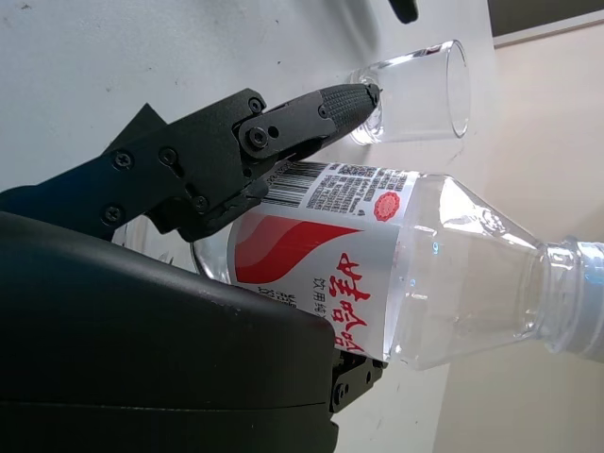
From the viewpoint of this shot, is pixel column 205, row 159 under 20 centimetres away?
Yes.
Which sits in front relative to the camera, pixel column 21, row 206 or pixel column 402, row 147?
Pixel column 21, row 206 is nearer the lens.
In this image, which is closer: pixel column 91, row 168 or pixel column 307, row 276?
Pixel column 91, row 168, it seems.
Estimate the true distance between pixel column 498, row 277 and pixel column 307, row 276.
Somewhere around 4.7 centimetres.
Pixel column 91, row 168 and pixel column 234, row 158: distance?
roughly 3.0 centimetres
Kindly provide the distance between pixel column 205, row 159 and pixel column 402, row 147.
36.2 centimetres
How far from the camera would you say pixel column 234, row 158 is?
Roughly 8.6 centimetres.
